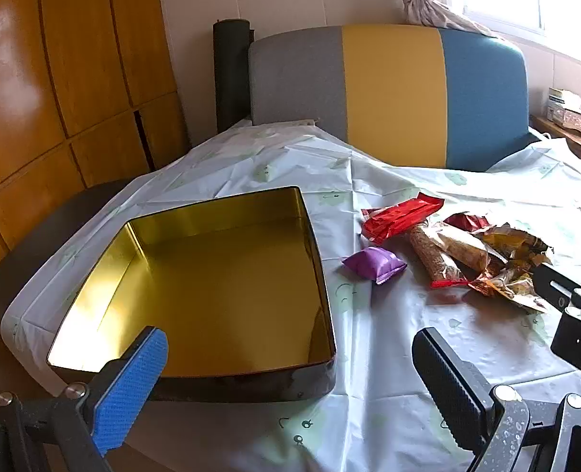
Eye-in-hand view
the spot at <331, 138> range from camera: 881 millimeters
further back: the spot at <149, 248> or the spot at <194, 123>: The spot at <194, 123>
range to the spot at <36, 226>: 619 millimeters
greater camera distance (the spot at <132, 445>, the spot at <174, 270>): The spot at <174, 270>
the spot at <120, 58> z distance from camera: 912 millimeters
